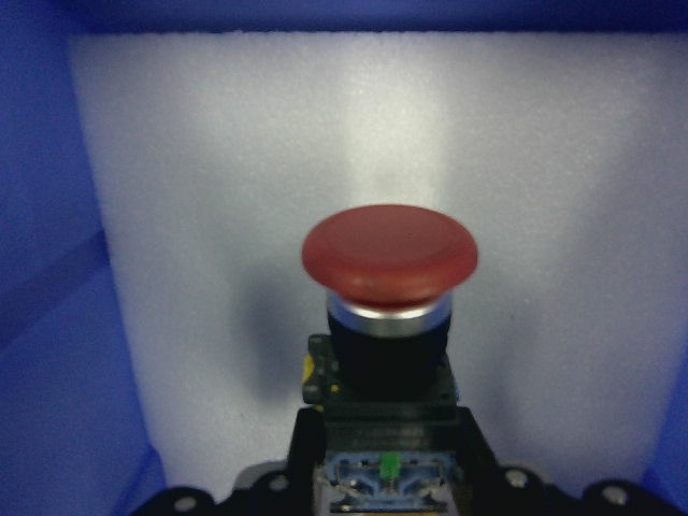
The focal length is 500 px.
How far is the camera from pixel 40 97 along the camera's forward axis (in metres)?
0.123

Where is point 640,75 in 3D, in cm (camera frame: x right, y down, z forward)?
(7.6, -4.7, 12.9)

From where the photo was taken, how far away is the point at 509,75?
0.129m

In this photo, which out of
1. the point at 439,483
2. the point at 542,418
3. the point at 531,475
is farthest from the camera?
the point at 542,418

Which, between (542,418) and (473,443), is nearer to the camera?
(473,443)

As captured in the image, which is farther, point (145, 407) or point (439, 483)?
point (145, 407)

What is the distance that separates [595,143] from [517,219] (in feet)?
0.094

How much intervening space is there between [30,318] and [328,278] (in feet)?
0.242

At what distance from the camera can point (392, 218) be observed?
14.0 cm

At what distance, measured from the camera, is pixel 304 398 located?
0.458 feet

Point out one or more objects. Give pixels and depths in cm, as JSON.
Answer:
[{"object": "red button", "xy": [388, 252], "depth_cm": 12.7}]

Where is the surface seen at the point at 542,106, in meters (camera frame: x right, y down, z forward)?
(0.052, -0.040, 0.133)

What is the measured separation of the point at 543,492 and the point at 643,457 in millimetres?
94

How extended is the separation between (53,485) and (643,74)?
0.618ft

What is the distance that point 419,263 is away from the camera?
12.2 centimetres

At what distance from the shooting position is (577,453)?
176 mm

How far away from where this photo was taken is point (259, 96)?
13.3 centimetres

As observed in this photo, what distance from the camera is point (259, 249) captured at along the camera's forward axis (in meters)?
0.153
